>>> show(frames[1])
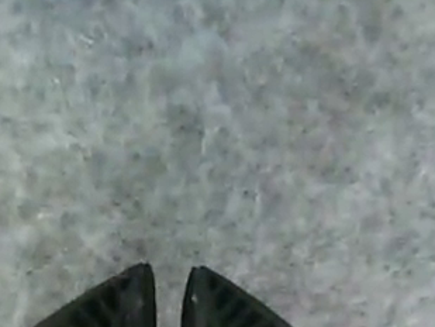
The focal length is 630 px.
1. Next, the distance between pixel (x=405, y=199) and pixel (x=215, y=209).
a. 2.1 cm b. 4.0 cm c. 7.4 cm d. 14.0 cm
b.
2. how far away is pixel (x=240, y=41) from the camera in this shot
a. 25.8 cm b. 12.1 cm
b.
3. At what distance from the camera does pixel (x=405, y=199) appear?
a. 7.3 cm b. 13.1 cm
b.
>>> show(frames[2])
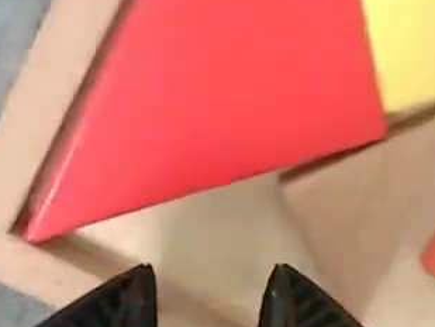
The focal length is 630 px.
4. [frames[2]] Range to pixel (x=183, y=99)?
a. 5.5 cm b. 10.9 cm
b.
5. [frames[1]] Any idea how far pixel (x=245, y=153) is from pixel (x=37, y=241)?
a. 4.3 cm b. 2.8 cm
a.
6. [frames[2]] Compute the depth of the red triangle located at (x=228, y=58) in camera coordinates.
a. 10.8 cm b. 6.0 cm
a.
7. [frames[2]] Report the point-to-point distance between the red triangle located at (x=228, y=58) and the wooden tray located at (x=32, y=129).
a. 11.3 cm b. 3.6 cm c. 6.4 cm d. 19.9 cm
b.
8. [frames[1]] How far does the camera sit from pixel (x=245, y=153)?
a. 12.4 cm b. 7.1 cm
a.
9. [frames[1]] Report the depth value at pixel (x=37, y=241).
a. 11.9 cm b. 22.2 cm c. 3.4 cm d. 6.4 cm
a.
